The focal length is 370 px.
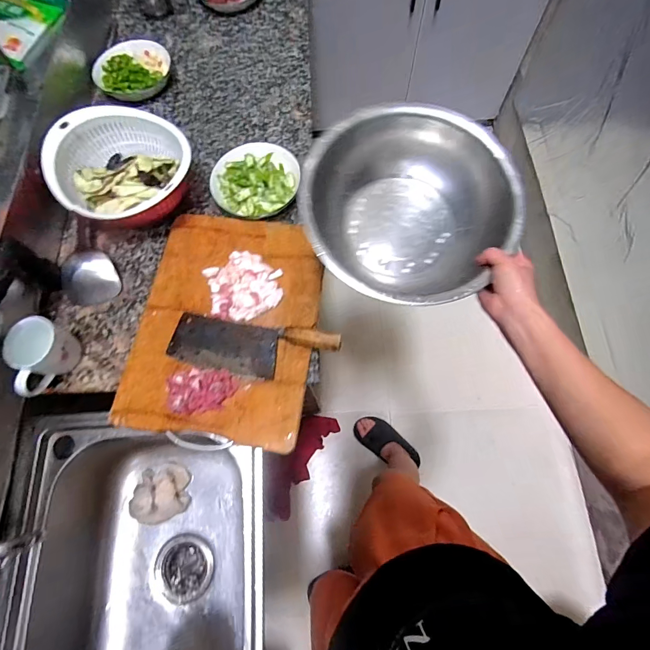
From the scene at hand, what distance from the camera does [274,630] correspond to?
41.73 inches

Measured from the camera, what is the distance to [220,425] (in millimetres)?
565

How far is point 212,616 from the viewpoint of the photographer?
0.648m

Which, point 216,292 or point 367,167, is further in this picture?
point 216,292

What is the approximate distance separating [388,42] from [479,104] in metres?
0.532

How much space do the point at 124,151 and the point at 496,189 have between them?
2.232 ft

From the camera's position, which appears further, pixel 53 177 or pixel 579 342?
pixel 579 342

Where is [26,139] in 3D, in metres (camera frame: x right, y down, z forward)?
(-0.525, -0.325, 0.646)

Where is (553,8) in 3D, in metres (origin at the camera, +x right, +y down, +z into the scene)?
(0.733, -1.016, 1.216)

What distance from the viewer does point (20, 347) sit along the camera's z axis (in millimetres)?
552

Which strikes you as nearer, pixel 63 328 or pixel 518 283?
pixel 518 283

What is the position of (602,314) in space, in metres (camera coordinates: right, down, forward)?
(0.787, -0.031, 1.073)

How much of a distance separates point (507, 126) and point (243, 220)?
1.374 metres

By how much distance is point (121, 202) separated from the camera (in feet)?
2.111

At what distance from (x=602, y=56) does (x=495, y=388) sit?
984 millimetres

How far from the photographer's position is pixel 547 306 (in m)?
1.321

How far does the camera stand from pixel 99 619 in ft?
2.071

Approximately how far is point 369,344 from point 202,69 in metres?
0.936

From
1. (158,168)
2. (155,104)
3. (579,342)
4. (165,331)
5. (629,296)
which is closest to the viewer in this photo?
(165,331)

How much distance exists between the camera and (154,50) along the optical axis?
828 millimetres

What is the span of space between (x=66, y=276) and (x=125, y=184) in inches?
7.62

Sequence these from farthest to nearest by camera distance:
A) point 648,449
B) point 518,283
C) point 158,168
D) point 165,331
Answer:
point 158,168 → point 165,331 → point 518,283 → point 648,449

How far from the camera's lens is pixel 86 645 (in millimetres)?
605
